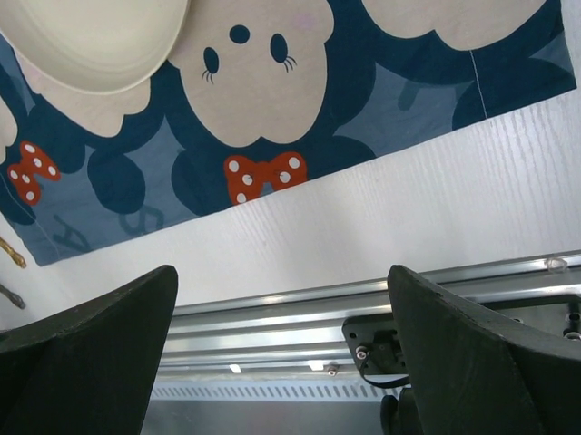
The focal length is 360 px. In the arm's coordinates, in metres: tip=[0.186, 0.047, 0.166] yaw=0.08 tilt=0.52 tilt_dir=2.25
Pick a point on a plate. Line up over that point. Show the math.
Plate: at (93, 45)
Where the gripper would land: (344, 166)
Error right in the image ≈ -0.215 m
Error up in the image ≈ 0.085 m
Image right, in the arm's axes = (cos(yaw), sin(yaw)) = (cos(0.08), sin(0.08)) = (0.997, 0.080)
Image up, in the arm's axes = (-sin(yaw), cos(yaw)) = (-0.080, 0.997)
Move = error right × image right + error up × image up = -0.215 × (0.997, 0.080) + 0.085 × (-0.080, 0.997) = (-0.221, 0.068) m
Target = tip + move = (0.186, 0.047) + (-0.221, 0.068) = (-0.035, 0.115) m
Distance to move = √((-0.221)² + 0.068²) = 0.231 m
Lined up already (within 0.02 m)? 0.231 ≥ 0.02, so no
